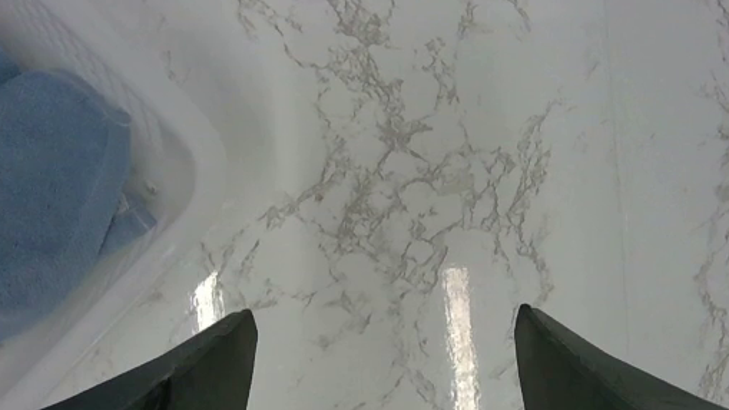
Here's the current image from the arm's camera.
how much do we shift the wrist sideways to center the fingers on the blue-grey towel located at (10, 210)
Reply in plain English.
For the blue-grey towel located at (10, 210): 18.3 cm to the left.
Going 17 cm along the direction the fingers point: short of the blue-grey towel located at (10, 210) still?
No
